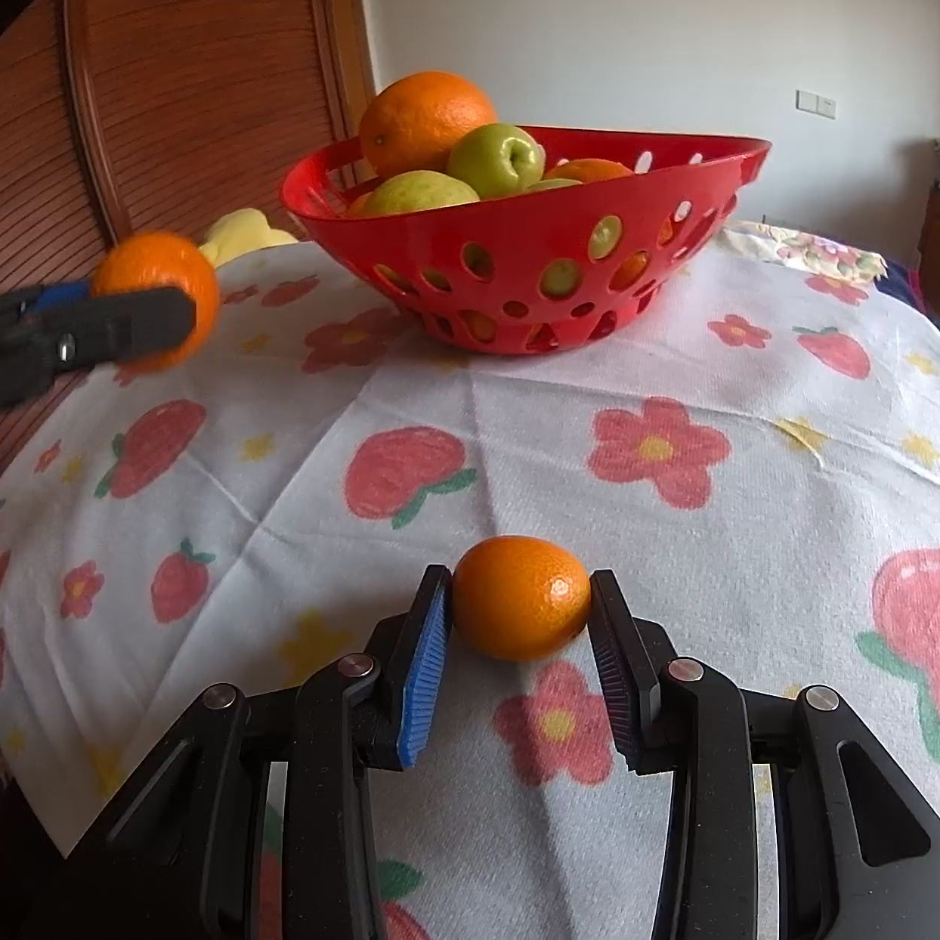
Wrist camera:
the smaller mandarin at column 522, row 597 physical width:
3.3 cm
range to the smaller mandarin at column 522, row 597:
10.3 cm
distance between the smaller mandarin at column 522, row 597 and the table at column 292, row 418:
15.6 cm
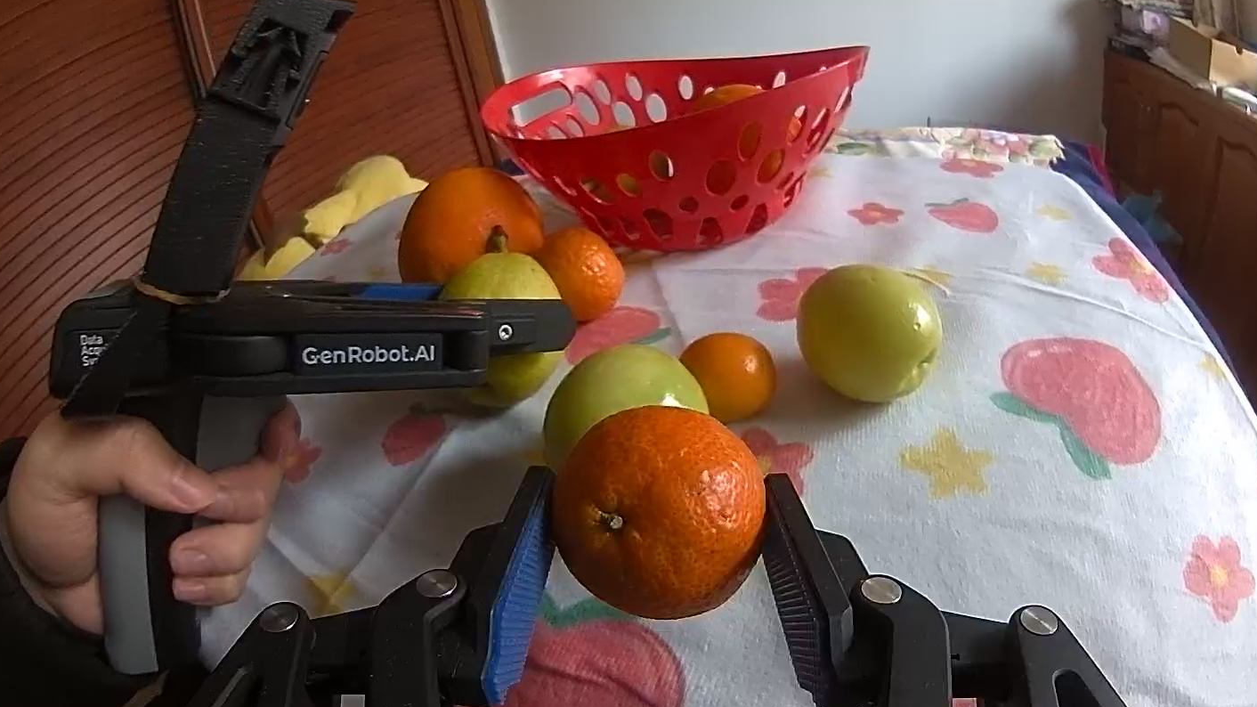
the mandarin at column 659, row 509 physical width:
4.1 cm
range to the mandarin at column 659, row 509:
9.4 cm
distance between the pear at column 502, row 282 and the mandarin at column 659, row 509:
13.7 cm
